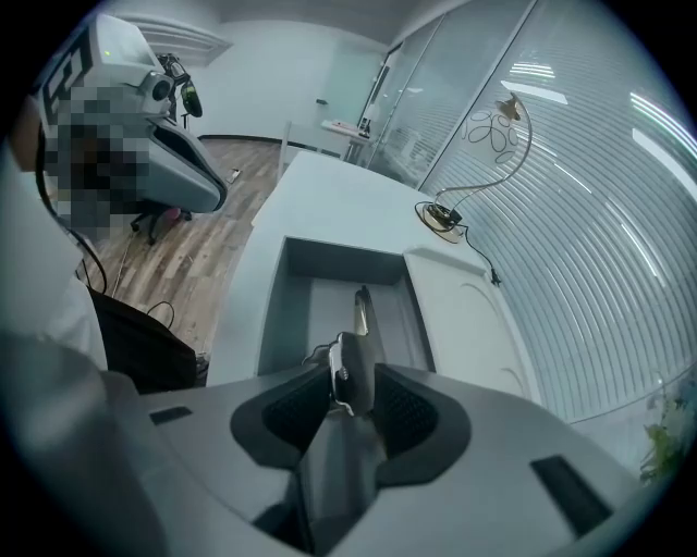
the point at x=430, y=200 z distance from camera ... 61 cm
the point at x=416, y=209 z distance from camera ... 45 cm
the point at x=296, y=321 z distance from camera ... 16 cm
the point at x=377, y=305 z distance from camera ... 20 cm
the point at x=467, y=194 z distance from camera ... 53 cm
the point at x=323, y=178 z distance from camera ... 37 cm
